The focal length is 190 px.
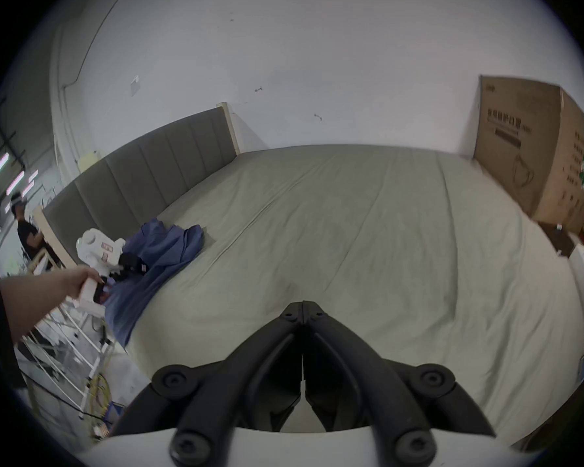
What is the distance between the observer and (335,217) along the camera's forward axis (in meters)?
0.445

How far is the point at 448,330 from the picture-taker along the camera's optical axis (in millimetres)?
188

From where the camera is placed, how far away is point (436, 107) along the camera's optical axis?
23.54 inches

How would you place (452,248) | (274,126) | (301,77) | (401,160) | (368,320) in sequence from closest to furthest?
(368,320) < (452,248) < (401,160) < (301,77) < (274,126)

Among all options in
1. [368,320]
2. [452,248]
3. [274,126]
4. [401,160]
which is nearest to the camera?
[368,320]

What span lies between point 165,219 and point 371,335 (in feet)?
2.545

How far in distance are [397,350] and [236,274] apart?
31.8 cm

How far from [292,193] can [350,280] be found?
1.168 feet

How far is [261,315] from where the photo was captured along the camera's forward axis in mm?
287

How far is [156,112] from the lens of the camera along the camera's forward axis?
46.53 inches

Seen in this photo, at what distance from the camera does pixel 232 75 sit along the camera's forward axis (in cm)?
84.0

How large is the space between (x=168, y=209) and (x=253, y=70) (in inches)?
35.40

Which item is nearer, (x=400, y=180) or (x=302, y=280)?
(x=302, y=280)

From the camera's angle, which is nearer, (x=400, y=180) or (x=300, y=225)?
(x=300, y=225)

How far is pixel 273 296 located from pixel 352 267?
0.152 metres

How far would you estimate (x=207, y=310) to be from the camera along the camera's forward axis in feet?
1.010

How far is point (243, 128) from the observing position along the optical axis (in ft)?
3.543

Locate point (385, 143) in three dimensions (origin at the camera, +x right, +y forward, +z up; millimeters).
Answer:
(506, 848, 488)

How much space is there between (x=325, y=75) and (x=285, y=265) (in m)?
0.958

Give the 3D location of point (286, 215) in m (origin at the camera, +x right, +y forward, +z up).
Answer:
(-0.016, 0.488, 0.048)

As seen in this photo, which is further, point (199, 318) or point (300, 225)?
point (300, 225)

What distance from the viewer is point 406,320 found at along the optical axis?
0.226m

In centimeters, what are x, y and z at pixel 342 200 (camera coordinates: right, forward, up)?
(13.9, 49.5, 9.2)
